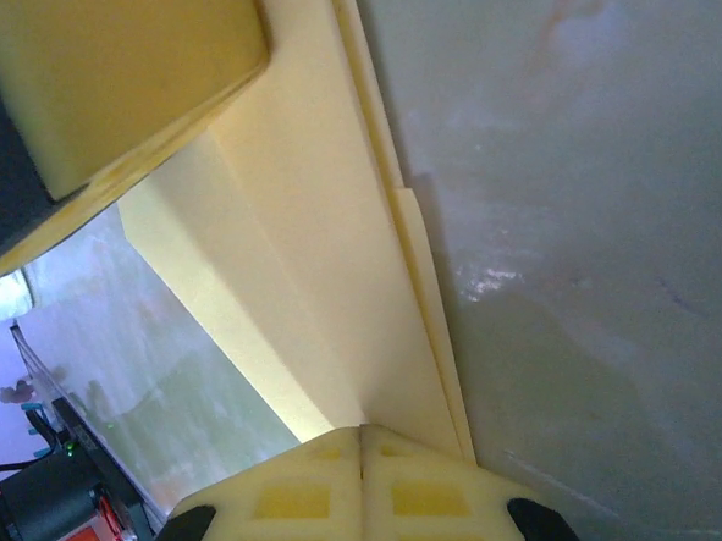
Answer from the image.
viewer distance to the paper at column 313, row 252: 3.4 inches.
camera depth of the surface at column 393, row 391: 3.3 inches.
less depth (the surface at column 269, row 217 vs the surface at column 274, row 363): The surface at column 269, row 217.
